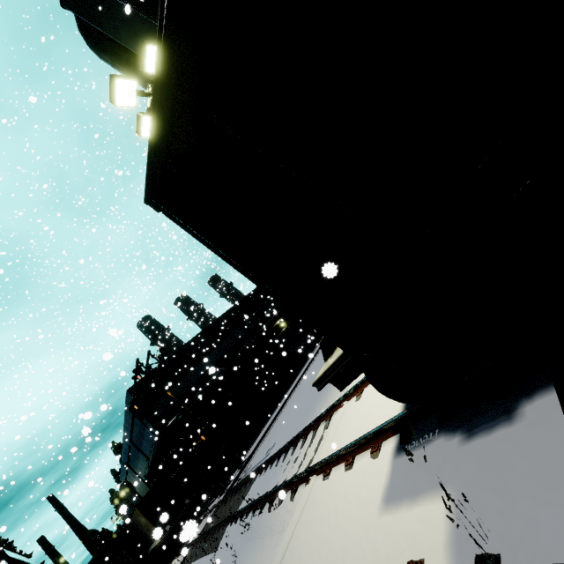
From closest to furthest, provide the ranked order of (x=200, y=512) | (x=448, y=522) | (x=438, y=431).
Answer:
(x=448, y=522), (x=438, y=431), (x=200, y=512)

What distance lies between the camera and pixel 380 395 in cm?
580

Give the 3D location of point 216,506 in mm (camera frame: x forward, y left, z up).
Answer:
(17391, 4049, -13831)

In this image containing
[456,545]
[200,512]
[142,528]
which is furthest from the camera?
[142,528]

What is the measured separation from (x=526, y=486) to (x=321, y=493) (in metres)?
4.07

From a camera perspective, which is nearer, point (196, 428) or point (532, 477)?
point (532, 477)

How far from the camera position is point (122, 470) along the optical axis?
3788 cm

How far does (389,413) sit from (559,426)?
2.93m

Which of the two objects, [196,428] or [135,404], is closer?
[135,404]

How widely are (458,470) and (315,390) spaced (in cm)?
1328

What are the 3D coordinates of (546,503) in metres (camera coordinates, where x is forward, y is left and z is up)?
(1.89, -1.77, -1.49)

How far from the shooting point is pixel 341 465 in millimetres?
5207

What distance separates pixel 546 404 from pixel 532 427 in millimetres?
238

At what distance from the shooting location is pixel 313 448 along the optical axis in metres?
7.79

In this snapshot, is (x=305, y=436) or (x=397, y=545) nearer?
(x=397, y=545)

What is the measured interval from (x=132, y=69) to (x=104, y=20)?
4.82 feet

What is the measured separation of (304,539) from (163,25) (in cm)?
709

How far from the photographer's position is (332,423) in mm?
7684

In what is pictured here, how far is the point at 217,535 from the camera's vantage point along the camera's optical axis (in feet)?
39.8

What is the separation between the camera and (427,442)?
3.44 metres

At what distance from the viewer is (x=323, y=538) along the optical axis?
409 cm

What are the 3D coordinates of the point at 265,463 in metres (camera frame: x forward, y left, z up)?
(12.26, 0.71, -7.91)

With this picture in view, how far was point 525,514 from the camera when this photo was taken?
1.97 metres
